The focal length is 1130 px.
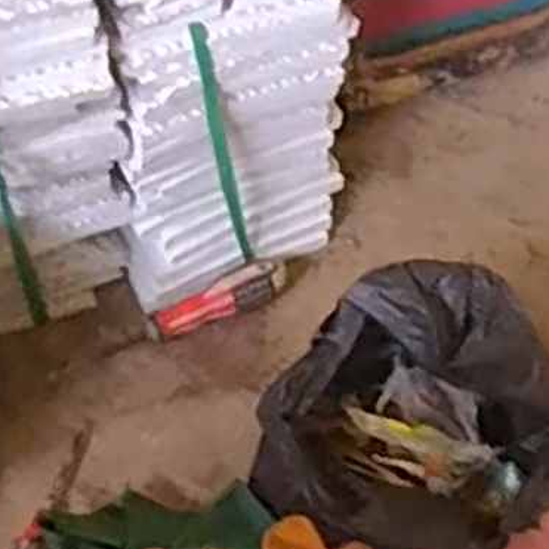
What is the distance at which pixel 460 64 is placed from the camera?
0.959 meters

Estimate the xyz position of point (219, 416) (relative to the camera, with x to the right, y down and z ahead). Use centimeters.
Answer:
(-3.7, 9.6, 78.5)

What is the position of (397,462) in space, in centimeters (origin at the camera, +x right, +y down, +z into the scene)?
(7.3, 11.1, 69.0)

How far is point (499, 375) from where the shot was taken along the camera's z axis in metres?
0.656

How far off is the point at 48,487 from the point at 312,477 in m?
0.211

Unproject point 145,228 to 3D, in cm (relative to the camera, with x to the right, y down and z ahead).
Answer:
(-9.1, -3.3, 80.6)

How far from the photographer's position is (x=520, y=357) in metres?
0.656

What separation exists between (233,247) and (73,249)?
0.115m

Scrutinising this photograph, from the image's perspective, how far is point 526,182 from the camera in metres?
0.929

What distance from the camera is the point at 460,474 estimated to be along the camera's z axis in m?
0.673

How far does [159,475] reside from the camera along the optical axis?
2.483 ft

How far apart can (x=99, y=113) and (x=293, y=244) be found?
8.31 inches

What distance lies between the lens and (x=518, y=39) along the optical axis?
977mm

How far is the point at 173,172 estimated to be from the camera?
77.5 centimetres

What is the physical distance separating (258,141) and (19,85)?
0.203 m

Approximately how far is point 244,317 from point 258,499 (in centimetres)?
14.5

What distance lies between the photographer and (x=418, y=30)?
96.4 centimetres
